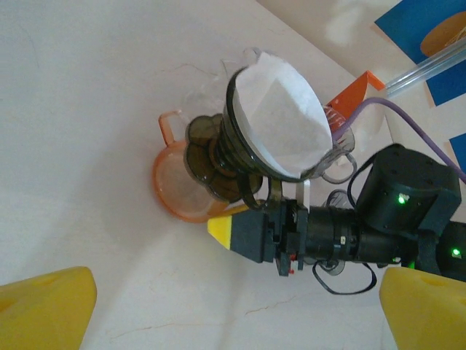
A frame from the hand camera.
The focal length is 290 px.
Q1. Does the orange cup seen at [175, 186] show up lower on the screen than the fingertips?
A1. no

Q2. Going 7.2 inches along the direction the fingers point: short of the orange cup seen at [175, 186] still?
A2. yes

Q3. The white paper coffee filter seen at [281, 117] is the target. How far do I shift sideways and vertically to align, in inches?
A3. 1.3 right, 0.7 up

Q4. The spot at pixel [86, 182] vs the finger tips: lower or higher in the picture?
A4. higher

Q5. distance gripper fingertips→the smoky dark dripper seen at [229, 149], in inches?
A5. 5.6

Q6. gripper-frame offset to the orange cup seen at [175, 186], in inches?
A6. 2.9 left, 3.5 down, 9.2 forward

